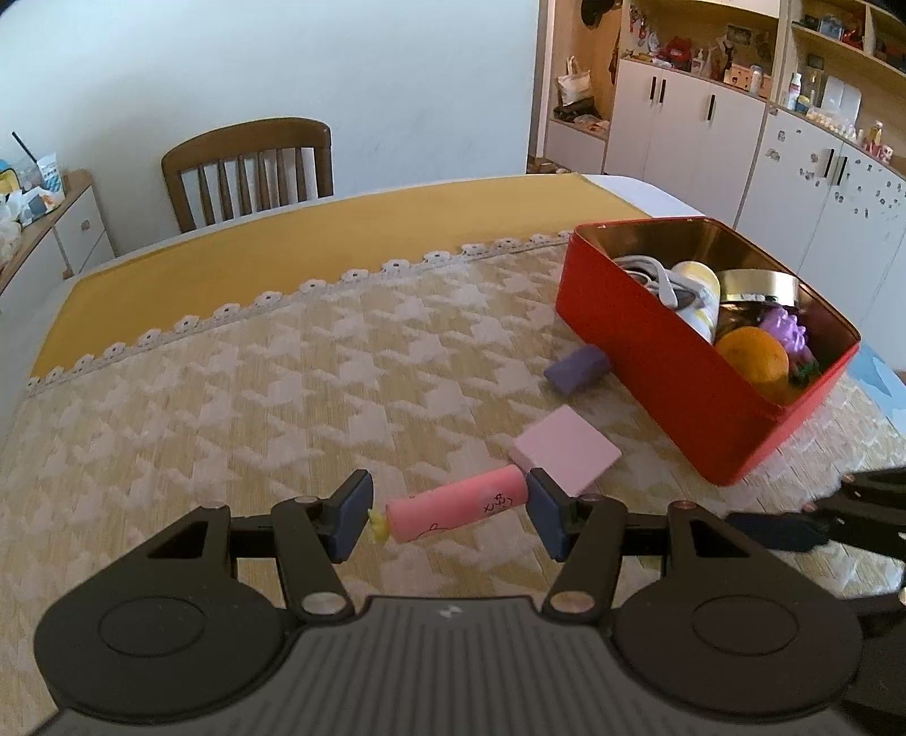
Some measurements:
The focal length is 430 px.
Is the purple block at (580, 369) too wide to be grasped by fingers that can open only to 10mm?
yes
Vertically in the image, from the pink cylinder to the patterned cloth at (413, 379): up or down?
up
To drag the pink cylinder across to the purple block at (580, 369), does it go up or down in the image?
up
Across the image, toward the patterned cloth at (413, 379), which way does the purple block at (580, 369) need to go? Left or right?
left
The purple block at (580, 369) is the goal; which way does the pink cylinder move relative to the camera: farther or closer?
farther
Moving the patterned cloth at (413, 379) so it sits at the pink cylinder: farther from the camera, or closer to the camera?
closer
